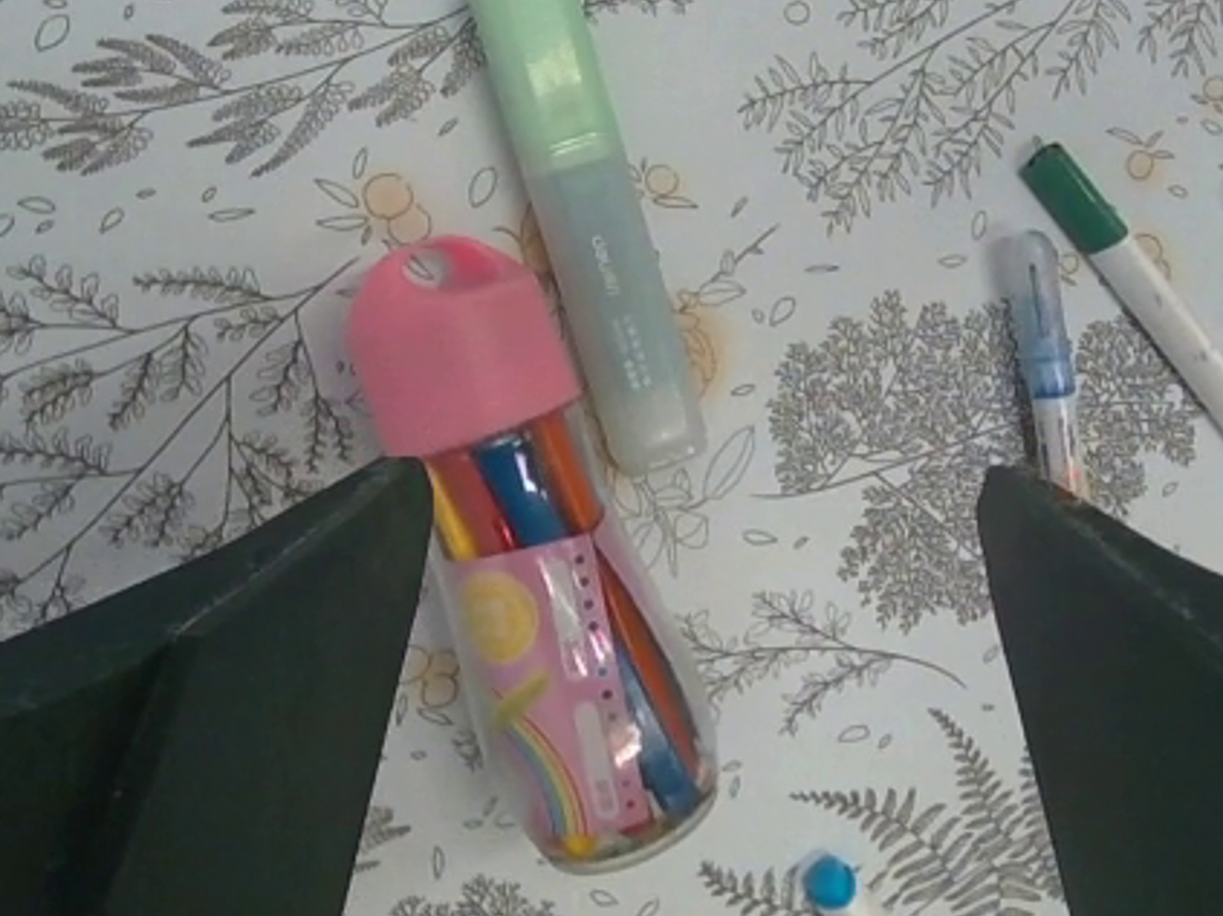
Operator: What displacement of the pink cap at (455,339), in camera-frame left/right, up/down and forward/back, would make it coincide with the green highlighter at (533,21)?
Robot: 1.2 centimetres to the right, then 6.9 centimetres up, then 2.3 centimetres forward
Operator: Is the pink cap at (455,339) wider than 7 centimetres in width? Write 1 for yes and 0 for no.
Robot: 0
